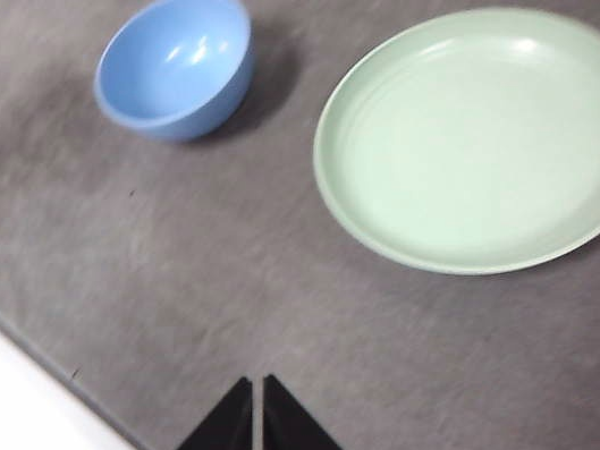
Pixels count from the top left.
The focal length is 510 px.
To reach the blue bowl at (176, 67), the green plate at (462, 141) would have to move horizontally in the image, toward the left.
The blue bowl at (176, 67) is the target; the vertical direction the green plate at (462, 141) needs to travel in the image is up.
